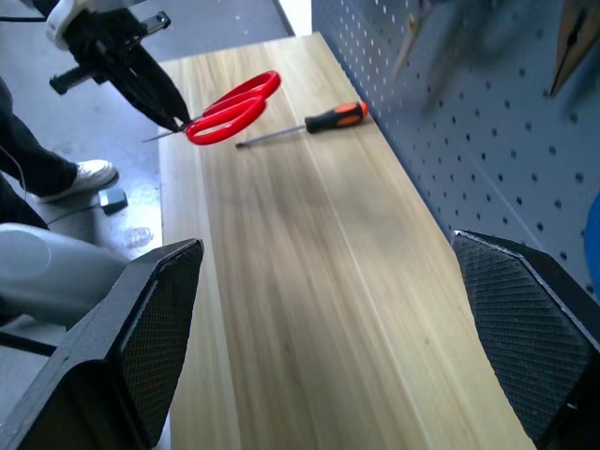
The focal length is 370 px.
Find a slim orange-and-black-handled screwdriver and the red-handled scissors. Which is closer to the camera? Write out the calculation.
Slim orange-and-black-handled screwdriver: pixel (349, 114), depth ≈ 48.0 cm
Red-handled scissors: pixel (240, 107), depth ≈ 30.7 cm
Comparison: 30.7 < 48.0
Closer: red-handled scissors
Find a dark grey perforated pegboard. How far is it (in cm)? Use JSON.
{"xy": [501, 158], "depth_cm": 27.4}
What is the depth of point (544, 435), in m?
0.068
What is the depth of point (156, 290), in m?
0.071
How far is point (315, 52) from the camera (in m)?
0.598
